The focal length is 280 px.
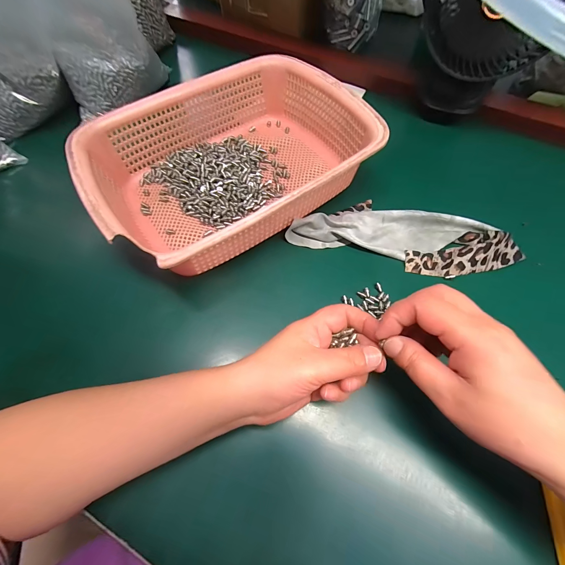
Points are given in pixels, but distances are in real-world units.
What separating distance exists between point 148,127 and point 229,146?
0.10 metres

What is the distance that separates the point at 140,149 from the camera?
0.34 metres

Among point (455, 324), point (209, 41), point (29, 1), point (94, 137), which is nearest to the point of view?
point (455, 324)

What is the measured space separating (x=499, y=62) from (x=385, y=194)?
223mm

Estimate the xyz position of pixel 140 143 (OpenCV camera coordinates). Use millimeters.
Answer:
(-170, -166, 338)

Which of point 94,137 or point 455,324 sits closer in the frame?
point 455,324

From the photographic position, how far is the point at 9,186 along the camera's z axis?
38.9 cm

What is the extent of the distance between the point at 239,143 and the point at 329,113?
12.2 cm

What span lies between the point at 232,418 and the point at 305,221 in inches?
8.00

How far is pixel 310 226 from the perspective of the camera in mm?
315

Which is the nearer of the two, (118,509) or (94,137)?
(118,509)

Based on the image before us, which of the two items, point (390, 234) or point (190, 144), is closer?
point (390, 234)

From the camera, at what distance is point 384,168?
0.50 metres

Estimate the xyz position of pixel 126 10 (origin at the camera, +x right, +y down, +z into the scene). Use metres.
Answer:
(-0.178, -0.310, 0.324)

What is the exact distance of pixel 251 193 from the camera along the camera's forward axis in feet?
1.13

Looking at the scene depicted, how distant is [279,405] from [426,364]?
10.3 cm

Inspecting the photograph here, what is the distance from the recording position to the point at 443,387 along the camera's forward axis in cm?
17.8

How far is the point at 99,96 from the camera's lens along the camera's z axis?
1.230 ft

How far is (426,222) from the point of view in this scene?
0.33 metres

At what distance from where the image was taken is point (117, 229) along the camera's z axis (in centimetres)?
23.9

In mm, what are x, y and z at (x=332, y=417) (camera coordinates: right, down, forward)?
(43, 116, 244)

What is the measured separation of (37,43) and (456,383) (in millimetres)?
574

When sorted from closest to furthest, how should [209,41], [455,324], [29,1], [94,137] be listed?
[455,324]
[94,137]
[29,1]
[209,41]
